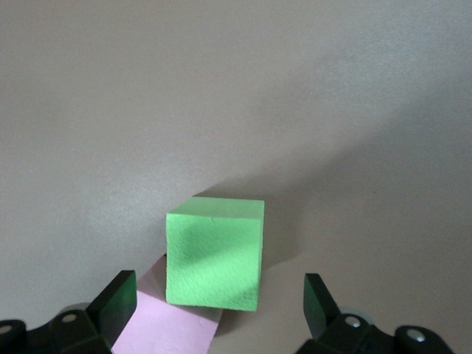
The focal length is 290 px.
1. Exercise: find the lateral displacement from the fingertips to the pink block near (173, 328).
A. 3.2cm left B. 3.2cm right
A. 3.2cm left
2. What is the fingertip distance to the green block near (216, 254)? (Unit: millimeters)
21mm
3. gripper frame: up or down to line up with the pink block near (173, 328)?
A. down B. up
A. down
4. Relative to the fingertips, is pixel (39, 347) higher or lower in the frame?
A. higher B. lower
B. lower
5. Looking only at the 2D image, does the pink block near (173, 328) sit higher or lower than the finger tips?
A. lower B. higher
A. lower
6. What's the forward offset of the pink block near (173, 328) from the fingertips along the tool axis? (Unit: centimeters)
2.0cm
